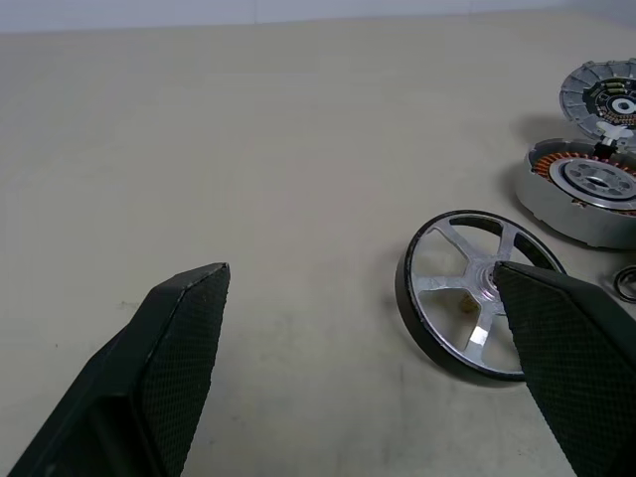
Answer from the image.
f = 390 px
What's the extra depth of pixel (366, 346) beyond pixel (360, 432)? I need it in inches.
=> 1.0 inches
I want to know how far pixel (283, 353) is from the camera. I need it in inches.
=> 6.4 inches
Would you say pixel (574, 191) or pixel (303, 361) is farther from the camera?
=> pixel (574, 191)
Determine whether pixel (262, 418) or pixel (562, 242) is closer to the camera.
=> pixel (262, 418)
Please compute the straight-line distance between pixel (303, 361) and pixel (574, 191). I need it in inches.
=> 7.2 inches
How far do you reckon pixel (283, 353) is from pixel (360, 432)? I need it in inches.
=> 1.7 inches
